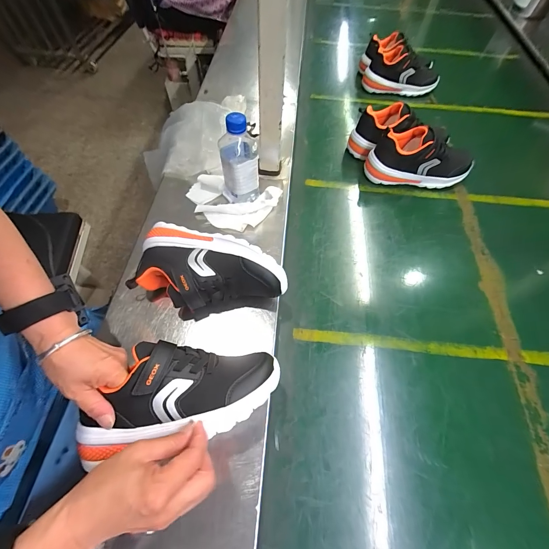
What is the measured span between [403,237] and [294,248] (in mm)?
220

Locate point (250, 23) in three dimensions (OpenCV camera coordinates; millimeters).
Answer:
(-90, -928, 1047)

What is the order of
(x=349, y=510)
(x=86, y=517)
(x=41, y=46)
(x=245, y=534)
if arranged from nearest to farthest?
(x=86, y=517) → (x=245, y=534) → (x=349, y=510) → (x=41, y=46)

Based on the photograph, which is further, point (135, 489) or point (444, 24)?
point (444, 24)

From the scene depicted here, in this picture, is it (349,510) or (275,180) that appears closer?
(349,510)

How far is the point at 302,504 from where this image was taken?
0.35m

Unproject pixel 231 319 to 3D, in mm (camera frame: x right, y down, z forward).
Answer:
(-67, 70, 445)

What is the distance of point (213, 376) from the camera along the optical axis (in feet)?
1.05

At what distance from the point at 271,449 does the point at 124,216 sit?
1366mm

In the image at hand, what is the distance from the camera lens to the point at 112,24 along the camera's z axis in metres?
1.98

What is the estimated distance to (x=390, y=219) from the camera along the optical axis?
584 millimetres

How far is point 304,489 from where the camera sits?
0.36 m

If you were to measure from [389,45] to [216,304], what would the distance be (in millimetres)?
830

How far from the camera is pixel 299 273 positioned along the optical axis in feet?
1.69

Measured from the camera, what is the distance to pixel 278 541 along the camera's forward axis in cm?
33.7

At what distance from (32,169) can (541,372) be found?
5.937 ft

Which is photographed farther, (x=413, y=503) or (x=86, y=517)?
(x=413, y=503)

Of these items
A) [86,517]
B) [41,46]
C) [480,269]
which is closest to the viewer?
[86,517]

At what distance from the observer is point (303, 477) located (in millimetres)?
363

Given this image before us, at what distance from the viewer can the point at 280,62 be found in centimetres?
41.5

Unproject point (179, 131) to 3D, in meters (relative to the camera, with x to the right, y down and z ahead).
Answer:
(-0.212, -0.320, 0.632)

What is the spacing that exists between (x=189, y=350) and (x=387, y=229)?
0.44 meters

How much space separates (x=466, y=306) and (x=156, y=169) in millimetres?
810
